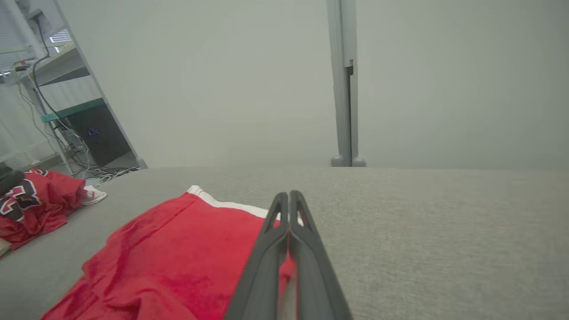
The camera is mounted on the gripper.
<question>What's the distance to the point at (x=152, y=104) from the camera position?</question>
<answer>861 mm.</answer>
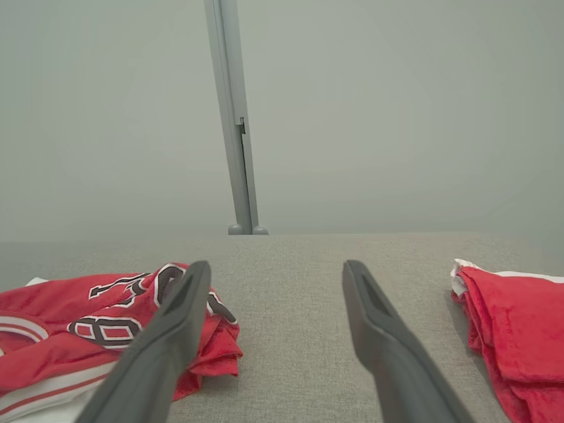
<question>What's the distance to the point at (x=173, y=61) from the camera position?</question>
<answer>709 mm.</answer>
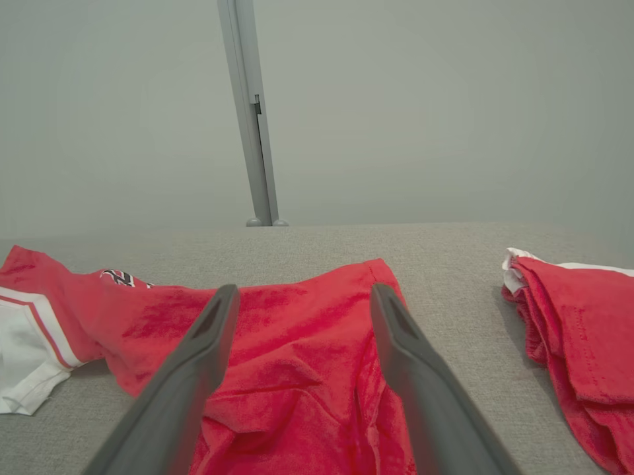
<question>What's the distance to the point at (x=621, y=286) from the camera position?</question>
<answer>233 mm.</answer>
